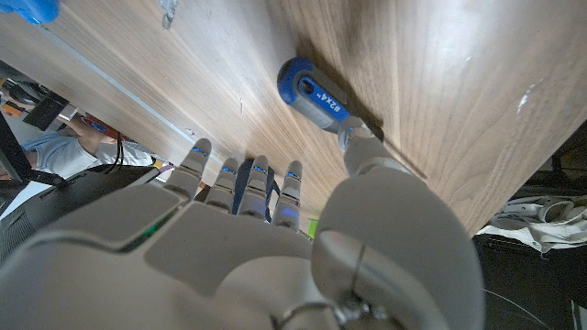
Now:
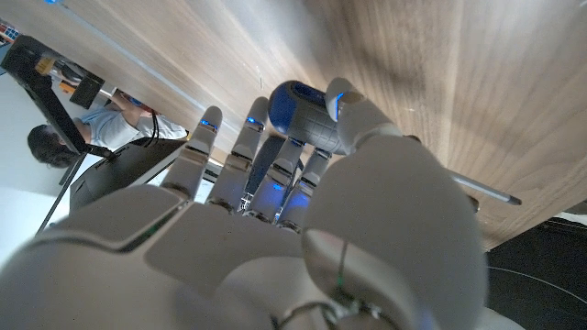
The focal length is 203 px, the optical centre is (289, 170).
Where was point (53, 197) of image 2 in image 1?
out of view
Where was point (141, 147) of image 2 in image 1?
[101, 173]
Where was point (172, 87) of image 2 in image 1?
[149, 110]
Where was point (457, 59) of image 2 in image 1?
[397, 91]
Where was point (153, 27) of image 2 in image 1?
[140, 53]
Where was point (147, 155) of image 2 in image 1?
[108, 181]
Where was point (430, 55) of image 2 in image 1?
[379, 88]
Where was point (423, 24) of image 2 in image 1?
[371, 64]
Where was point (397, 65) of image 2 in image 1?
[355, 95]
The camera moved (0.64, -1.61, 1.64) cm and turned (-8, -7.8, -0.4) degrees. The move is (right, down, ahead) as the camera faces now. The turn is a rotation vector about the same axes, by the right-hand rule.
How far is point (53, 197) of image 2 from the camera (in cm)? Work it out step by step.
In image 1: out of view, so can't triangulate
Depth ~ 154.4 cm
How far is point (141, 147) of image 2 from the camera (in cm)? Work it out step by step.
In image 1: (101, 173)
Lens distortion: small
Corrected for the turn = (101, 173) rotated by (8, 7.8, 0.4) degrees = (146, 145)
Parallax in x = 146 - 141 = 5 px, too small to triangulate
Depth ~ 77.7 cm
